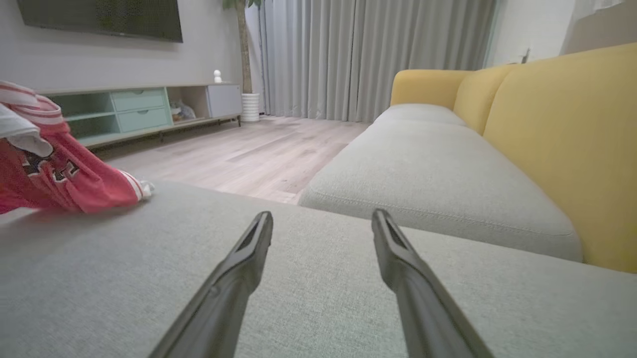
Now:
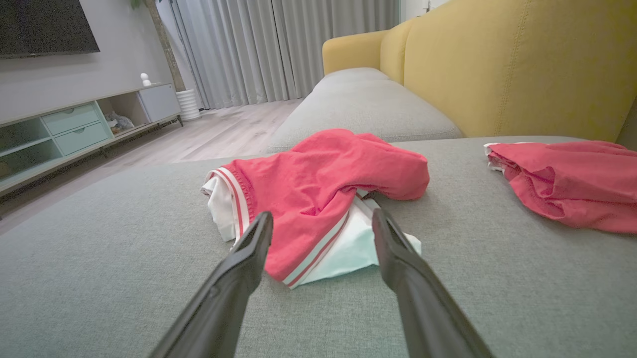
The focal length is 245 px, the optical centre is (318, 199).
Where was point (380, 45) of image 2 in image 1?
[459, 85]
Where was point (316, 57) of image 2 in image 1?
[386, 84]
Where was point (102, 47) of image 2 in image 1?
[185, 39]
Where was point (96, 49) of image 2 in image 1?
[180, 40]
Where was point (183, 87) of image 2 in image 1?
[250, 90]
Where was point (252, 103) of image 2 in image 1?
[310, 117]
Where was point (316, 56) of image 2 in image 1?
[386, 84]
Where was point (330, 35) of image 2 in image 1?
[406, 65]
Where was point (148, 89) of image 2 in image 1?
[217, 86]
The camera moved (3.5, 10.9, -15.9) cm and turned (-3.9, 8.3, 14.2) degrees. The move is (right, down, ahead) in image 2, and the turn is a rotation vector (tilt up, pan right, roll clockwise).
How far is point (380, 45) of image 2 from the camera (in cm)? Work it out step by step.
In image 1: (459, 85)
Lens distortion: small
Corrected for the turn = (459, 85) rotated by (3.9, -8.3, -14.2) degrees = (387, 45)
Shift in x = 387 - 380 = 7 px, too small to triangulate
Depth: about 243.7 cm
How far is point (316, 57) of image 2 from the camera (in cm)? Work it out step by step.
In image 1: (386, 84)
Lens distortion: small
Corrected for the turn = (386, 84) rotated by (3.9, -8.3, -14.2) degrees = (319, 57)
Shift in x = 319 - 316 = 3 px, too small to triangulate
Depth: about 344.7 cm
